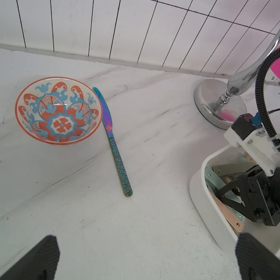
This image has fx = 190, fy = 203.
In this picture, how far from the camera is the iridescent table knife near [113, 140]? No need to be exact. Around 14in
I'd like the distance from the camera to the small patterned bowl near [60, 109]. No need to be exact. Around 13in
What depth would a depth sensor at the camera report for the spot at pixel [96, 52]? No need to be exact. Around 18in
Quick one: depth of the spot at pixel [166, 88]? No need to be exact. Around 18in
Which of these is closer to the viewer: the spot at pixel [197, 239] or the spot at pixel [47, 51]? The spot at pixel [197, 239]
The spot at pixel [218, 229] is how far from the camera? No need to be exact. Around 12in
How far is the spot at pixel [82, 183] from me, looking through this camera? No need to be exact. Around 12in
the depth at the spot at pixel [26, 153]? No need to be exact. Around 11in
